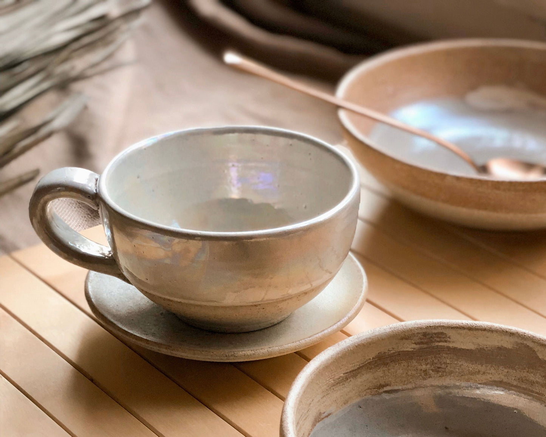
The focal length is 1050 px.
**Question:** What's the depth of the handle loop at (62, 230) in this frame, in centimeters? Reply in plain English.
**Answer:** The handle loop at (62, 230) appears at a camera distance of 46.8 cm.

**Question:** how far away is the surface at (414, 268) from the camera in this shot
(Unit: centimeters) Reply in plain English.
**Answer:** Measured from the camera, the surface at (414, 268) is 53.8 cm away.

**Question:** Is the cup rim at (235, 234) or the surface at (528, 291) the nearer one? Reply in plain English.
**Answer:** For the cup rim at (235, 234) versus the surface at (528, 291), closer to the camera is the cup rim at (235, 234).

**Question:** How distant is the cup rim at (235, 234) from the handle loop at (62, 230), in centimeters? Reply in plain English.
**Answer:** The vector from the handle loop at (62, 230) to the cup rim at (235, 234) has a length of 9.6 cm.

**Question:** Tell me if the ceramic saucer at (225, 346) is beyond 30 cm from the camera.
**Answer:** Yes.

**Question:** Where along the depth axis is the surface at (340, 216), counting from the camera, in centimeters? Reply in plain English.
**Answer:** The z-distance from the camera to the surface at (340, 216) is 43.2 cm.

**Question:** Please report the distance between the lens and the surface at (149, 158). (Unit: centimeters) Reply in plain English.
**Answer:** The distance between the lens and the surface at (149, 158) is 49.6 cm.

